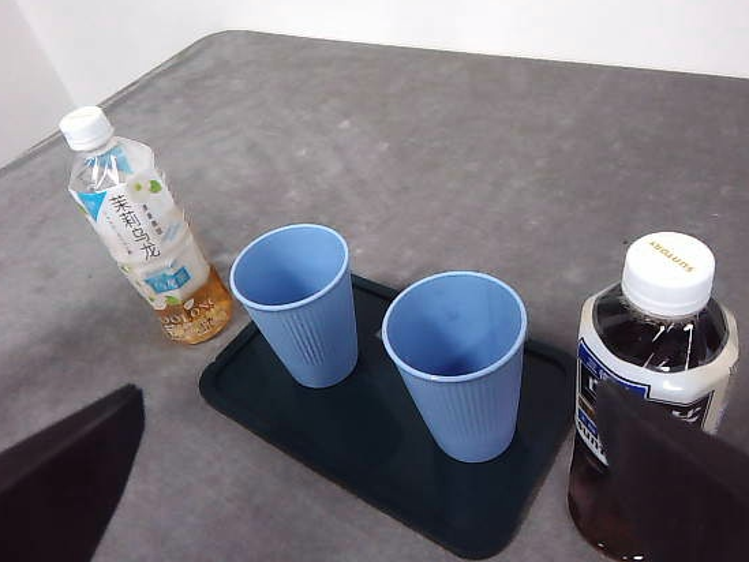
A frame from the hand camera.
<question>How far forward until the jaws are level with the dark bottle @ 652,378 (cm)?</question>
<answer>The approach-axis offset between the TCP and the dark bottle @ 652,378 is 10.0 cm.</answer>
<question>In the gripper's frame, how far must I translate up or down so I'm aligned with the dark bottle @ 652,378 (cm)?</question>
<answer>In gripper coordinates, the vertical correction needed to align with the dark bottle @ 652,378 is 5.9 cm down.</answer>
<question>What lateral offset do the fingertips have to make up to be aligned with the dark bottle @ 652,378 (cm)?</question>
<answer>The lateral shift required before the jaws line up with the dark bottle @ 652,378 is 10.9 cm to the right.</answer>
